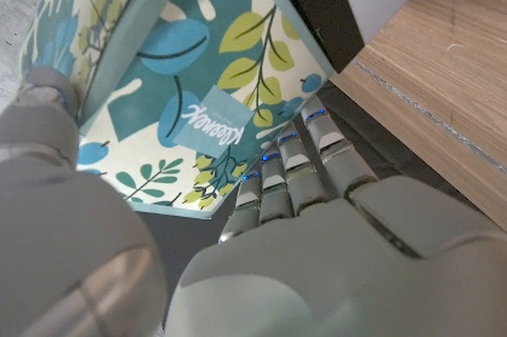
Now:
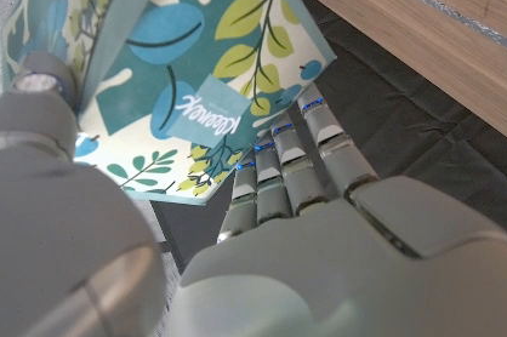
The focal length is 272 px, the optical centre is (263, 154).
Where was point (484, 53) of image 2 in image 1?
[459, 150]
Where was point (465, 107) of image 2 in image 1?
[453, 186]
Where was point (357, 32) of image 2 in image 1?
[350, 100]
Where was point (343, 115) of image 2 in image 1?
hidden
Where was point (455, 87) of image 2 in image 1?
[441, 168]
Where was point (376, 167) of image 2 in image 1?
hidden
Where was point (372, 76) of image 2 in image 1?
[364, 145]
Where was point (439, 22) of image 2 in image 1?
[416, 115]
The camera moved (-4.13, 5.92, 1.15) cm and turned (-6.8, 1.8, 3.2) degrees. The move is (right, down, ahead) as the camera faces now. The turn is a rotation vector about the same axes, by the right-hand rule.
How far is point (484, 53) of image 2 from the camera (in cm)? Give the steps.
Same point in image 1: (459, 150)
Lens distortion: small, but non-square pixels can throw off triangulation
Depth ≈ 35.5 cm
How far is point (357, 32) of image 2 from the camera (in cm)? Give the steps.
Same point in image 1: (350, 100)
Lens distortion: small, but non-square pixels can throw off triangulation
Depth ≈ 68.1 cm
